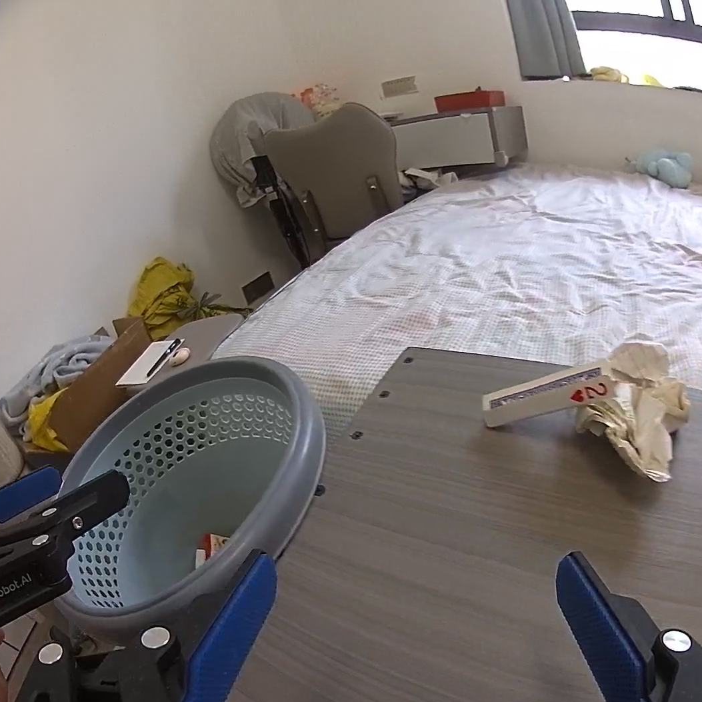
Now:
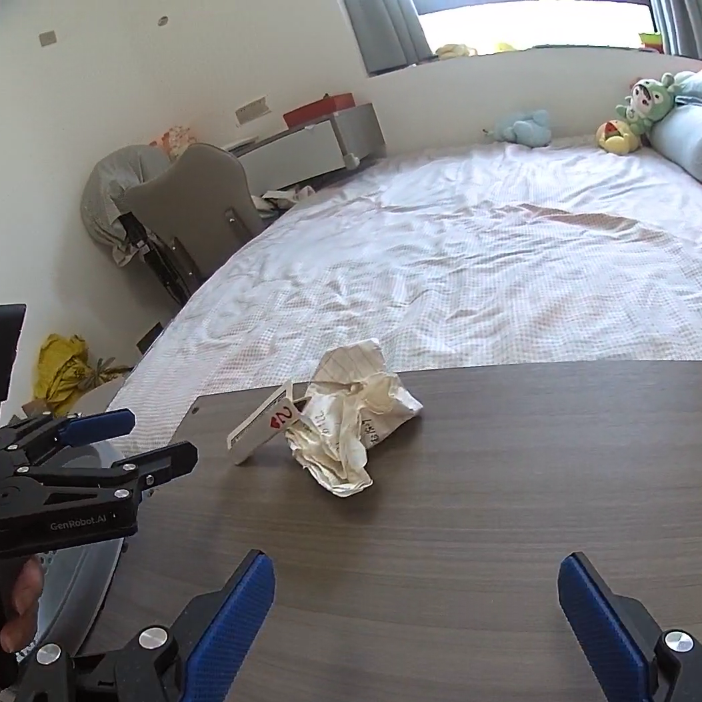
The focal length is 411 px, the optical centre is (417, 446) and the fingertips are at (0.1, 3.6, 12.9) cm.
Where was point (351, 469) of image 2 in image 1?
[653, 458]
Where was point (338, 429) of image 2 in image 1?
[637, 418]
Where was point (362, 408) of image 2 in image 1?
[662, 405]
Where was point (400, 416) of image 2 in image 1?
[681, 420]
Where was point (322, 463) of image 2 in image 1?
[631, 446]
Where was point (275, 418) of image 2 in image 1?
[581, 391]
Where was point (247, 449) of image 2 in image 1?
[518, 414]
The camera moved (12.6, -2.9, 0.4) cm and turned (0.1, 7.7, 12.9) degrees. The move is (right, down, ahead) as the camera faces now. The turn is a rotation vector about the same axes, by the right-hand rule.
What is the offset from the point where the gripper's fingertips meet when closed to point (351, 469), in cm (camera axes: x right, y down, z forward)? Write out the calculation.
Match in image 1: (653, 458)
Lens distortion: too large to triangulate
Depth by eye: about 19.1 cm
Right of the camera = (x - centre x) * depth / focal length = (351 - 417) * 19.1 / 411 = -3.1 cm
Down from the camera = (y - centre y) * depth / focal length = (469 - 446) * 19.1 / 411 = 1.1 cm
From the fingertips = (right, down, depth) - fingertips = (-3.1, 1.1, 19.1) - (0.1, 3.6, 12.9) = (-3.2, -2.5, 6.2) cm
Between the fingers? no
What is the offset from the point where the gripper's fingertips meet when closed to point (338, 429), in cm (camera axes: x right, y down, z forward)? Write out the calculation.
Match in image 1: (637, 418)
Lens distortion: too large to triangulate
Depth by eye: about 20.3 cm
Right of the camera = (x - centre x) * depth / focal length = (338 - 417) * 20.3 / 411 = -3.9 cm
Down from the camera = (y - centre y) * depth / focal length = (429 - 446) * 20.3 / 411 = -0.8 cm
From the fingertips = (right, down, depth) - fingertips = (-3.9, -0.8, 20.3) - (0.1, 3.6, 12.9) = (-4.0, -4.4, 7.4) cm
Between the fingers? no
